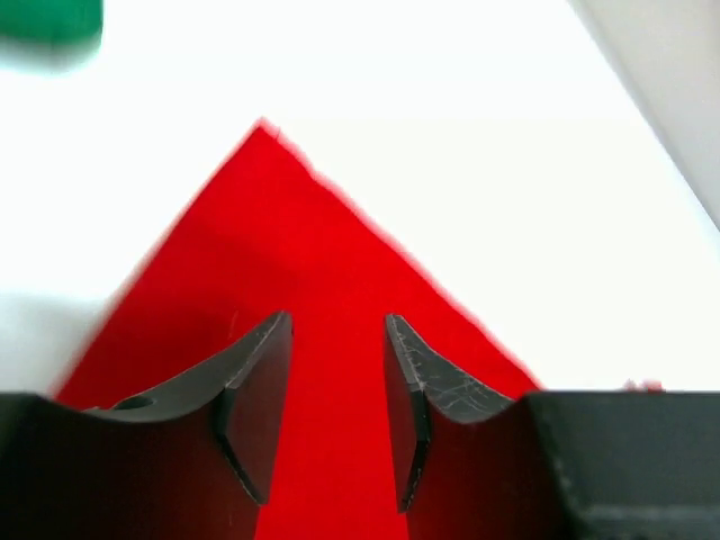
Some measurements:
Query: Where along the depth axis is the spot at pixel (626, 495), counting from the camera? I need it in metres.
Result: 0.029 m.
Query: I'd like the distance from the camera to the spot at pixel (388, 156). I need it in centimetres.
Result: 24.7 cm.
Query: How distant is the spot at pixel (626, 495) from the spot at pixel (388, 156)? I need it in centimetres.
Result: 23.2 cm.
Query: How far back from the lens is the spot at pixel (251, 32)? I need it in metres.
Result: 0.204 m.
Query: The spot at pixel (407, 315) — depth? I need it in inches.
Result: 10.3 in.
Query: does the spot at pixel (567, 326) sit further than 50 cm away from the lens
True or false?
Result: False.
